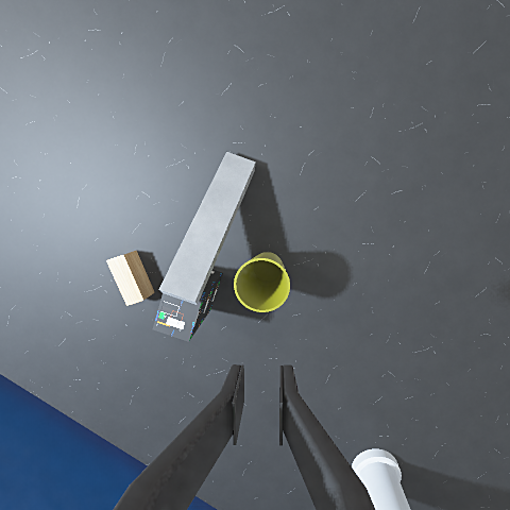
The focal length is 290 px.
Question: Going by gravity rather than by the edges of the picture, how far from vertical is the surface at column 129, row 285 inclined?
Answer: 89 deg

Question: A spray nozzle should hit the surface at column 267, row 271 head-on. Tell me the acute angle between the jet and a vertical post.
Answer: 0 deg

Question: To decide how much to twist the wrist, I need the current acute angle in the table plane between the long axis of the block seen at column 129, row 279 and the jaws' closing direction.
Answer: 71 deg

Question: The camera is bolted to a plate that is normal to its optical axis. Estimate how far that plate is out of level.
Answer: 13 deg

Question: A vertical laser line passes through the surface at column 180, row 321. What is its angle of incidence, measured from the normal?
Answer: 0 deg

